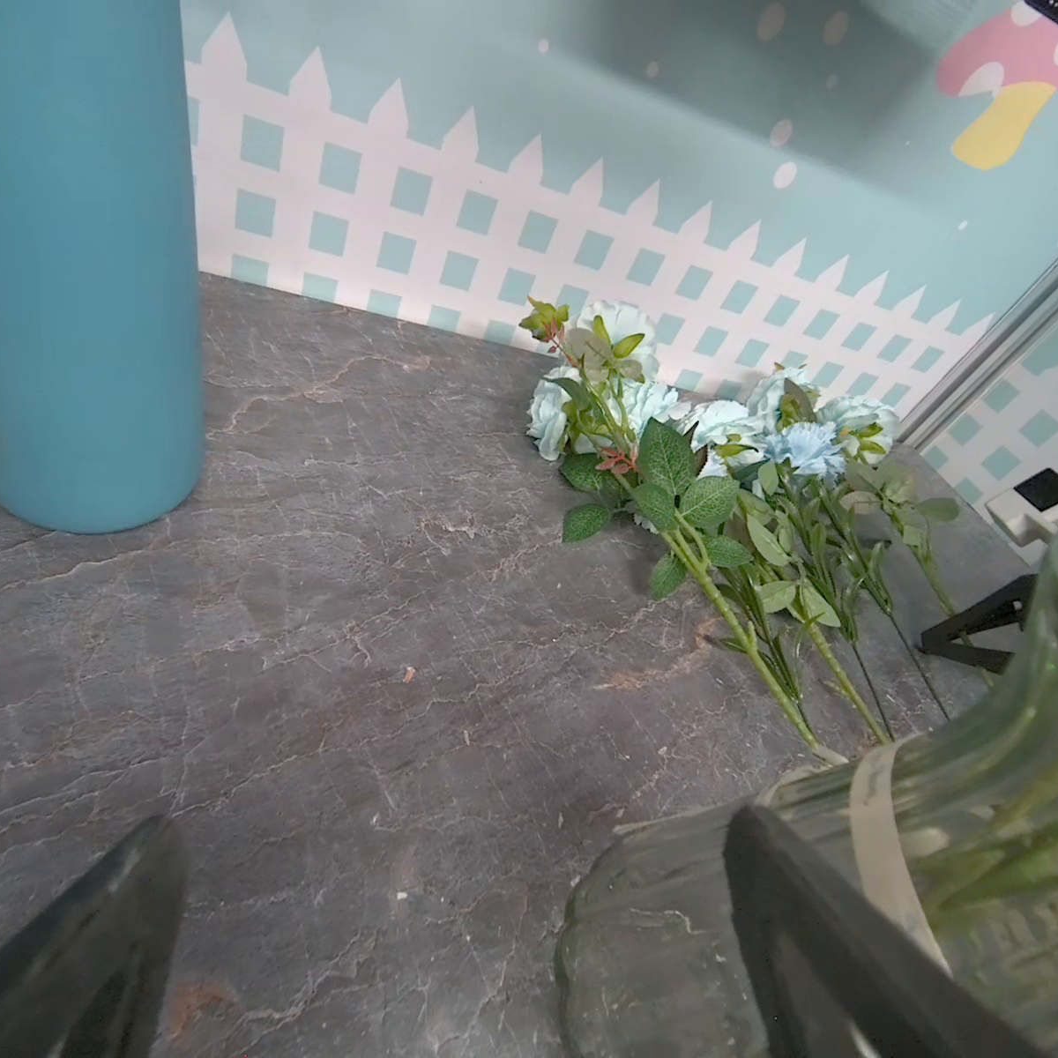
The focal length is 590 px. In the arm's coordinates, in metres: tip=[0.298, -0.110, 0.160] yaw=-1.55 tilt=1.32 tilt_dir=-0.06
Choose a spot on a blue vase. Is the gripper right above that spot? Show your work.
Blue vase: pixel (42, 85)
Going straight down, the gripper lands at: (307, 1034)
Offset right in the picture ≈ -0.135 m
Offset up in the picture ≈ 0.164 m
Picture right, in the arm's axes = (cos(yaw), sin(yaw)) = (cos(-1.55), sin(-1.55)) = (0.021, -1.000)
Picture up, in the arm's axes = (-sin(yaw), cos(yaw)) = (1.000, 0.021)
Move = offset right × picture right + offset up × picture up = -0.135 × (0.021, -1.000) + 0.164 × (1.000, 0.021) = (0.161, 0.138) m
Goal = tip + move = (0.298, -0.110) + (0.161, 0.138) = (0.459, 0.028) m
Length of the move = √(0.161² + 0.138²) = 0.212 m
Lined up (within 0.02 m)? 0.212 ≥ 0.02, so no
